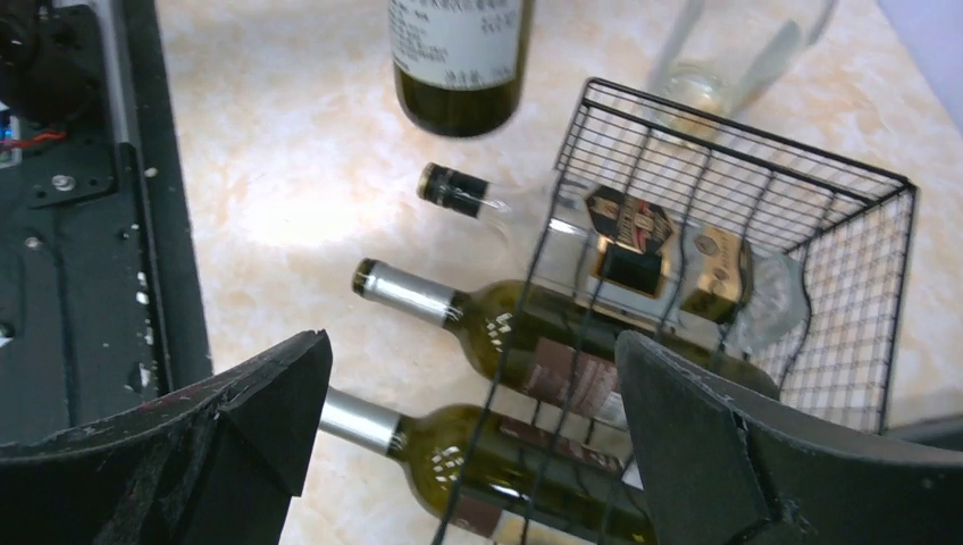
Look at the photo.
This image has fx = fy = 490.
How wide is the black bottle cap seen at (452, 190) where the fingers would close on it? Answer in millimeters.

Around 27mm across.

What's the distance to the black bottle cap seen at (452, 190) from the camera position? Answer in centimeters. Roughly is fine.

It's 36cm away.

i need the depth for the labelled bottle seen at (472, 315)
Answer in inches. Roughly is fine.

13in.

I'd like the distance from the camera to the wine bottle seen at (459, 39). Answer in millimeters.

The depth is 222mm.

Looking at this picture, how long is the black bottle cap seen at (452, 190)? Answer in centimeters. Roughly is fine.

About 5cm.

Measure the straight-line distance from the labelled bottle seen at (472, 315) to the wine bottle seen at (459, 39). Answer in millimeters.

Approximately 172mm.

